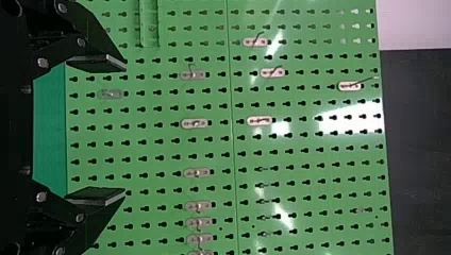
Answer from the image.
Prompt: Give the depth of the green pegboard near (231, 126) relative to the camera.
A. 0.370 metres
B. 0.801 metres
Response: B.

